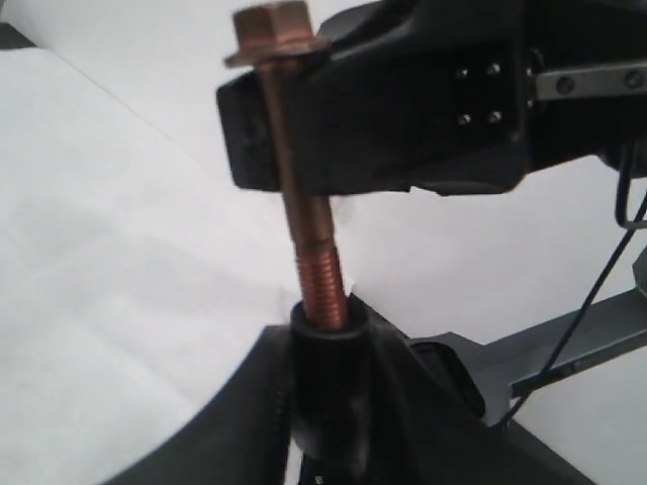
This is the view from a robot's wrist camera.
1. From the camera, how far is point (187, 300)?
~21.3in
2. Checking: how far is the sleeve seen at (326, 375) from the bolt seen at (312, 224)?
~1.2in
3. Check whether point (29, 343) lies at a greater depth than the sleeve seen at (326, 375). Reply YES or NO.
YES
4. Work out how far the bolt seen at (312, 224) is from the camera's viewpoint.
~3.9in
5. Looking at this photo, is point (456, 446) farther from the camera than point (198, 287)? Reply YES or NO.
NO
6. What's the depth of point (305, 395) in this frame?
~4.0in
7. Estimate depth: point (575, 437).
~29.3in
